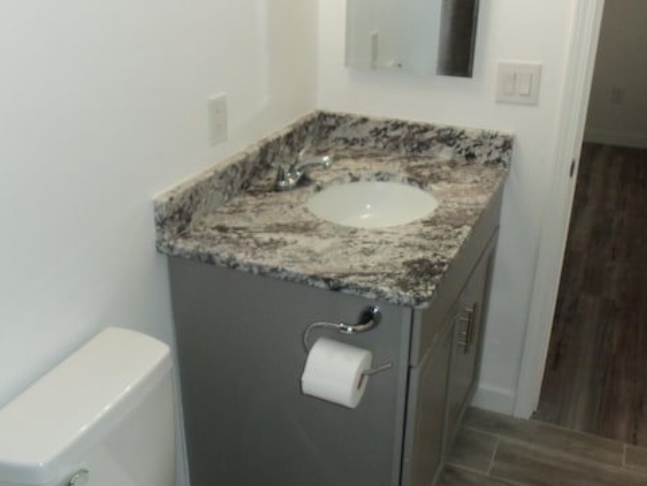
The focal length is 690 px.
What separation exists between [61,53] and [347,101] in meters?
1.16

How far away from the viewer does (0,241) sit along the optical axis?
1.06m

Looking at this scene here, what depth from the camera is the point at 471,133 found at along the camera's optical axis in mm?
2012

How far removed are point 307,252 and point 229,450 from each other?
1.88ft

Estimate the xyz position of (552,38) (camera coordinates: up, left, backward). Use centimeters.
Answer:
(54, -61, -185)

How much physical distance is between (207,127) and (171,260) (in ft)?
1.06

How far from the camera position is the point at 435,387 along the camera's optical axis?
1595mm

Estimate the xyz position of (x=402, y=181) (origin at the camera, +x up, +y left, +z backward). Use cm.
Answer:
(17, -22, -192)

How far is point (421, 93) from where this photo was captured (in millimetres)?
2058

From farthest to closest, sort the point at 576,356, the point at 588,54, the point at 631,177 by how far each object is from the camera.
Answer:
the point at 631,177, the point at 576,356, the point at 588,54

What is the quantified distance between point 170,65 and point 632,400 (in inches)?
76.2

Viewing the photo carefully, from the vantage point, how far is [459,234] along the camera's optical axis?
1.53 meters

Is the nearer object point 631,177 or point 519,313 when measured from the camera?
point 519,313

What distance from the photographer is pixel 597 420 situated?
2.31m

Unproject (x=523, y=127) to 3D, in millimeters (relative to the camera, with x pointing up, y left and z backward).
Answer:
(327, -566, -1960)

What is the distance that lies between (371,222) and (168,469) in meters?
0.88

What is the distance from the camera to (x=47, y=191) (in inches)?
44.7

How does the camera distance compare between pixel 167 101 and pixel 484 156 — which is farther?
pixel 484 156

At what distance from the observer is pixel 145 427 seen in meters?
1.22

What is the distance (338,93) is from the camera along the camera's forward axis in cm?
215

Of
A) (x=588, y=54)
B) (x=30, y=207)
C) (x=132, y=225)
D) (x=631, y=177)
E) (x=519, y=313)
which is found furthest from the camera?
(x=631, y=177)

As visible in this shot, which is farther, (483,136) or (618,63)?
(618,63)

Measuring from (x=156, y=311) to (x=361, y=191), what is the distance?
71 centimetres
